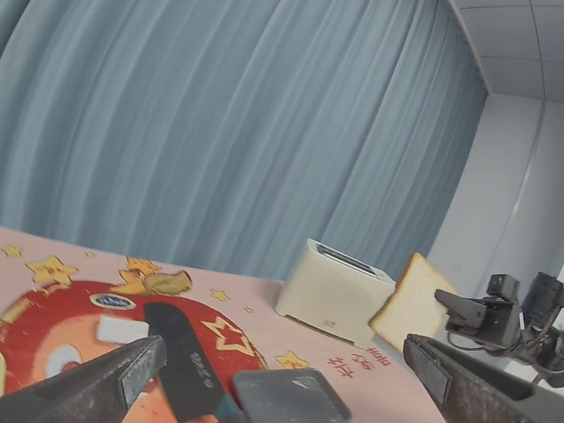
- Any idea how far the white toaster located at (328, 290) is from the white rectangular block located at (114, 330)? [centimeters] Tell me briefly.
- Roughly 38.8 centimetres.
